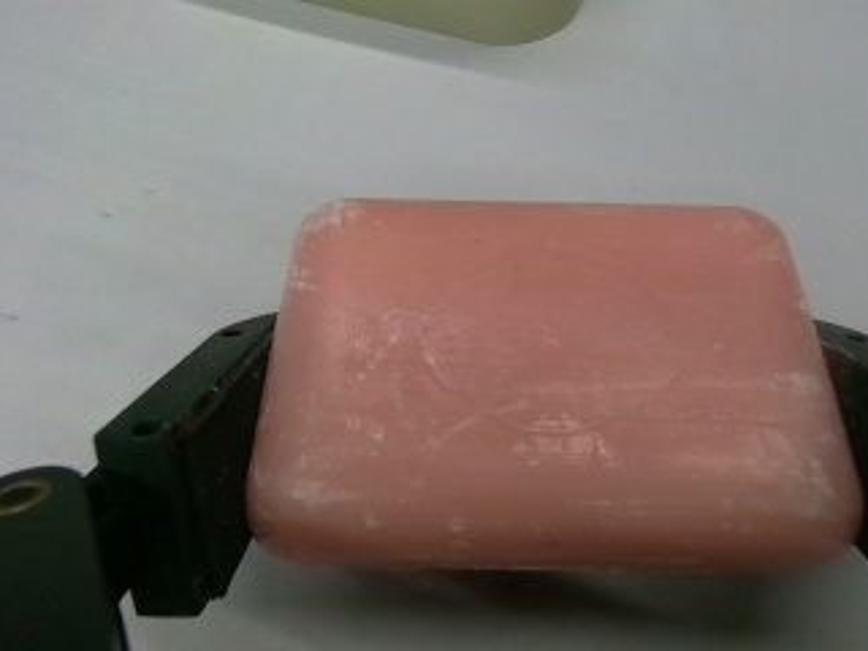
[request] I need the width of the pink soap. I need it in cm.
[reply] 4.6
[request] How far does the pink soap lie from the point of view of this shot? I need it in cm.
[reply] 6.7
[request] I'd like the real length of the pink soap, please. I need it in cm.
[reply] 6.7
